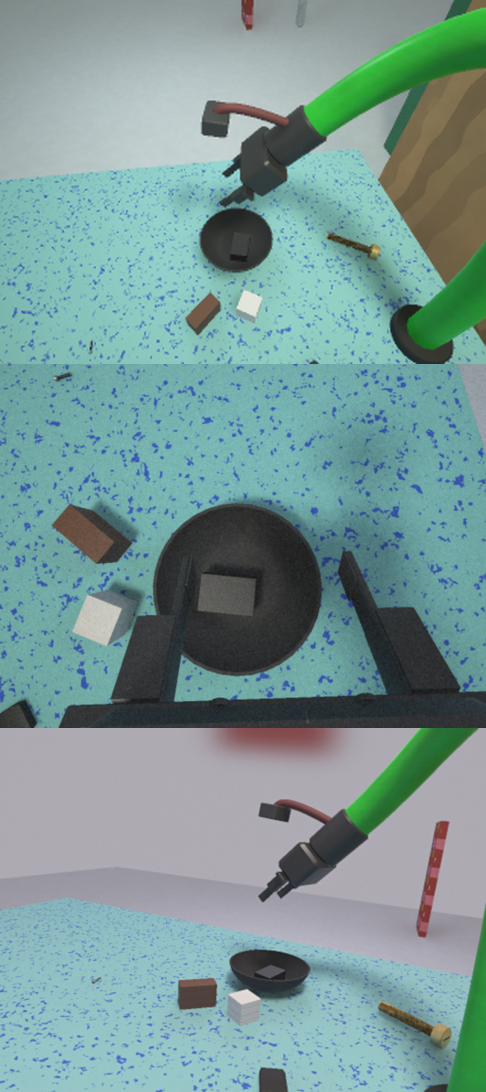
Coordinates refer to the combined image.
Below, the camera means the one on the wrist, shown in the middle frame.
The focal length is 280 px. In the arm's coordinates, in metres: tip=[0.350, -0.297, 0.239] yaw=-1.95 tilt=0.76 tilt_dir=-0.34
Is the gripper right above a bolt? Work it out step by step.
Bolt: at (62, 376)
Where the gripper would land, going straight down: (262, 557)
Error right in the picture ≈ -0.209 m
Error up in the picture ≈ 0.203 m
Picture right, in the arm's axes = (cos(yaw), sin(yaw)) = (cos(-1.95), sin(-1.95)) = (-0.370, -0.929)
Picture up, in the arm's axes = (-sin(yaw), cos(yaw)) = (0.929, -0.370)
Move = error right * picture right + error up * picture up = -0.209 * (-0.370, -0.929) + 0.203 * (0.929, -0.370) = (0.266, 0.119) m
Target = tip + move = (0.350, -0.297) + (0.266, 0.119) = (0.616, -0.178) m
Distance to move = sqrt(0.266^2 + 0.119^2) = 0.291 m
Lined up (within 0.02 m)? 0.291 >= 0.02, so no
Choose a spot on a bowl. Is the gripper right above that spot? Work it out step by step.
Bowl: at (248, 554)
Where the gripper would land, going straight down: (262, 557)
Error right in the picture ≈ -0.014 m
Error up in the picture ≈ 0.003 m
Picture right, in the arm's axes = (cos(yaw), sin(yaw)) = (cos(-1.95), sin(-1.95)) = (-0.370, -0.929)
Picture up, in the arm's axes = (-sin(yaw), cos(yaw)) = (0.929, -0.370)
Move = error right * picture right + error up * picture up = -0.014 * (-0.370, -0.929) + 0.003 * (0.929, -0.370) = (0.008, 0.012) m
Target = tip + move = (0.350, -0.297) + (0.008, 0.012) = (0.358, -0.285) m
Distance to move = sqrt(0.008^2 + 0.012^2) = 0.014 m
Lined up (within 0.02 m)? 0.014 < 0.02, so yes
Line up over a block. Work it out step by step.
Block: at (227, 593)
Where the gripper would land, going straight down: (262, 557)
Error right in the picture ≈ -0.033 m
Error up in the picture ≈ -0.029 m
Picture right, in the arm's axes = (cos(yaw), sin(yaw)) = (cos(-1.95), sin(-1.95)) = (-0.370, -0.929)
Picture up, in the arm's axes = (-sin(yaw), cos(yaw)) = (0.929, -0.370)
Move = error right * picture right + error up * picture up = -0.033 * (-0.370, -0.929) + (-0.029) * (0.929, -0.370) = (-0.015, 0.041) m
Target = tip + move = (0.350, -0.297) + (-0.015, 0.041) = (0.335, -0.256) m
Distance to move = sqrt((-0.015)^2 + 0.041^2) = 0.044 m
Lined up already (within 0.02 m)? 0.044 >= 0.02, so no
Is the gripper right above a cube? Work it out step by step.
Cube: at (105, 617)
Where the gripper would land, going straight down: (262, 557)
Error right in the picture ≈ -0.140 m
Error up in the picture ≈ -0.046 m
Picture right, in the arm's axes = (cos(yaw), sin(yaw)) = (cos(-1.95), sin(-1.95)) = (-0.370, -0.929)
Picture up, in the arm's axes = (-sin(yaw), cos(yaw)) = (0.929, -0.370)
Move = error right * picture right + error up * picture up = -0.140 * (-0.370, -0.929) + (-0.046) * (0.929, -0.370) = (0.009, 0.147) m
Target = tip + move = (0.350, -0.297) + (0.009, 0.147) = (0.359, -0.150) m
Distance to move = sqrt(0.009^2 + 0.147^2) = 0.147 m
Lined up (within 0.02 m)? 0.147 >= 0.02, so no
